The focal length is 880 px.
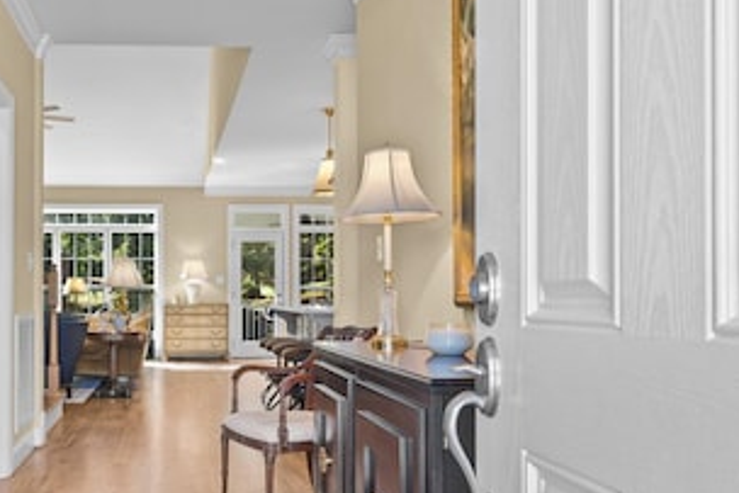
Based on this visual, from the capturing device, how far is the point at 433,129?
10.9 feet

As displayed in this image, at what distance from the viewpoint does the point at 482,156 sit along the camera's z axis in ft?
3.60

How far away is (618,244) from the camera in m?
0.81

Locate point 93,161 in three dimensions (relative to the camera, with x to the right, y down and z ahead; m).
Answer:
(-3.62, -1.13, 11.14)

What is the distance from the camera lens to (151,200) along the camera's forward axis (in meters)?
12.4

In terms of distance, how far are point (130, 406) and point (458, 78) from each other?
5176mm

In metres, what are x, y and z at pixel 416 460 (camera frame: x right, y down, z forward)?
(0.09, 0.45, 1.85)

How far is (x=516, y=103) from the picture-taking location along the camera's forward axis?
1.01 metres

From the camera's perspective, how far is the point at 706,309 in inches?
26.9

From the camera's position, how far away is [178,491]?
13.5 feet

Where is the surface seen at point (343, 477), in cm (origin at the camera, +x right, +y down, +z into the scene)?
(-8, 66, 251)

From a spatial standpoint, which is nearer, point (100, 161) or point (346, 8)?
point (346, 8)

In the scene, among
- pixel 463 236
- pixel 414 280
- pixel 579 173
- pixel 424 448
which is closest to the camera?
pixel 579 173

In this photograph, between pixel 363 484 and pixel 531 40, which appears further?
pixel 363 484

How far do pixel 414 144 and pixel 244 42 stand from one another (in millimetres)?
2309

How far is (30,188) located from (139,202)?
742cm

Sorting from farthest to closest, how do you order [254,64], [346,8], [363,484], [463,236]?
1. [254,64]
2. [346,8]
3. [463,236]
4. [363,484]

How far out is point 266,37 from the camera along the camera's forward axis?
17.8 ft

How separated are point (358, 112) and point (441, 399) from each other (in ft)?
9.84

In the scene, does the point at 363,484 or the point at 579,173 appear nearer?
the point at 579,173

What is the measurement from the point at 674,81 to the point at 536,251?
279 millimetres

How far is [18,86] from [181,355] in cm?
807

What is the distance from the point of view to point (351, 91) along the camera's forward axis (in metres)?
5.24
